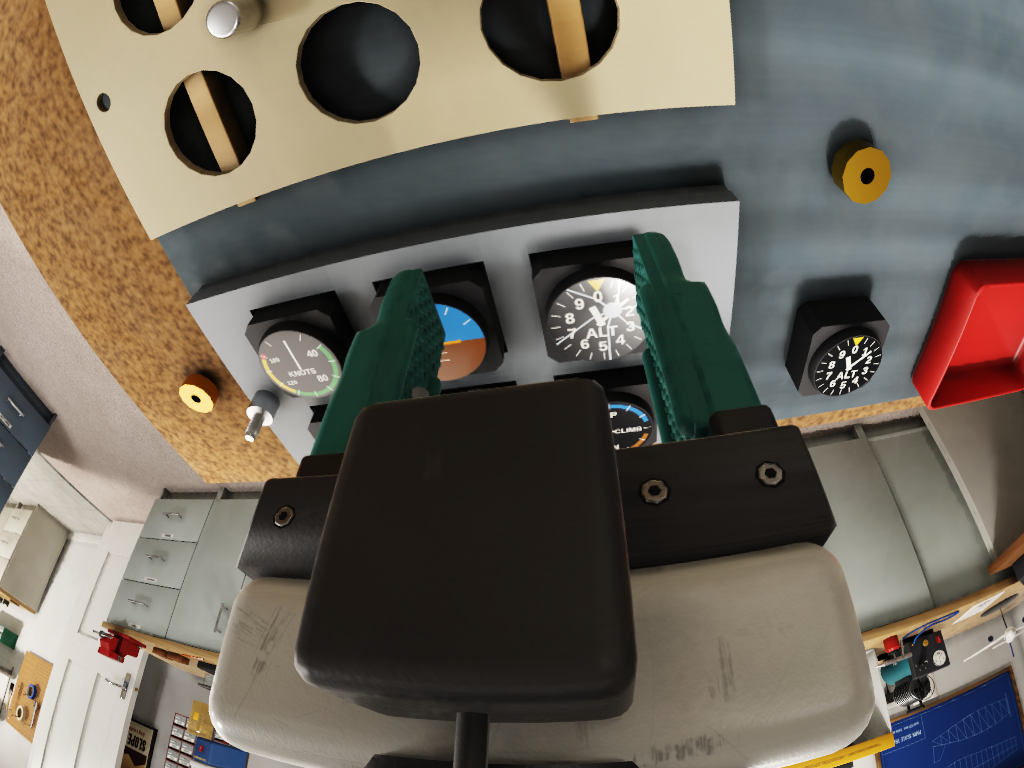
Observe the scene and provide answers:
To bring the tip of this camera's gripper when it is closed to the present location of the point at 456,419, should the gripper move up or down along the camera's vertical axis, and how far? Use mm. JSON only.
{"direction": "down", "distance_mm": 35}

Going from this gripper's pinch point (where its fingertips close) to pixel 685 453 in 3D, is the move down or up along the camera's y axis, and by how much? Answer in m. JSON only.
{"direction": "down", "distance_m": 0.042}

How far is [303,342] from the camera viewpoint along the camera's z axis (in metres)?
0.228

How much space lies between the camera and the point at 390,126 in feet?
0.581

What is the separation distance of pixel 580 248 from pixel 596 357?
2.03 inches

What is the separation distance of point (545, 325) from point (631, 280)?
4.4cm

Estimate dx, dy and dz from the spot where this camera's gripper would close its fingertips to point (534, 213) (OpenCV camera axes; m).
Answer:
(0.004, -0.045, 0.057)

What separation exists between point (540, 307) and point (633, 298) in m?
0.042

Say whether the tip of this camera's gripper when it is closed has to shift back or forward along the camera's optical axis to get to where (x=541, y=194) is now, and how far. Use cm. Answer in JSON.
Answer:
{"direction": "forward", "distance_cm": 6.0}

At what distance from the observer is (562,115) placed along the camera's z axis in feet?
0.569

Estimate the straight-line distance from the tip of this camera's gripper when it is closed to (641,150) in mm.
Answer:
98

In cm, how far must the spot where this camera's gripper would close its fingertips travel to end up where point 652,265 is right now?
4.2

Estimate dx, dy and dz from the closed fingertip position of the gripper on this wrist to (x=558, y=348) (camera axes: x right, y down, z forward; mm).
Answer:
(16, 14, 80)

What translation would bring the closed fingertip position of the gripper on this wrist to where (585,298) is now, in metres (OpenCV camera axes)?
(0.025, -0.005, 0.052)

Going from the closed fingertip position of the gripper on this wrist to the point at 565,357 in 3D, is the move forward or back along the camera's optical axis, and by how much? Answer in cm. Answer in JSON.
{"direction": "forward", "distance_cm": 8.4}

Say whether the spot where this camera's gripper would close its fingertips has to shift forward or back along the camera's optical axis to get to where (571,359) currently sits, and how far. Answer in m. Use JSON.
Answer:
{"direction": "forward", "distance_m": 0.085}

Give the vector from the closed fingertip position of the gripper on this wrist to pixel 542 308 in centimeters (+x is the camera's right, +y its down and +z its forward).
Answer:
(0.7, -0.3, 6.4)

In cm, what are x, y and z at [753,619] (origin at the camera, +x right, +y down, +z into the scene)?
(2.9, 2.9, 5.0)

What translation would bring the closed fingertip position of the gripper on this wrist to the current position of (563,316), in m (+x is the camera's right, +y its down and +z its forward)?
(0.016, 0.002, 0.059)

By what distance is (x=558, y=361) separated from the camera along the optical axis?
0.792 ft
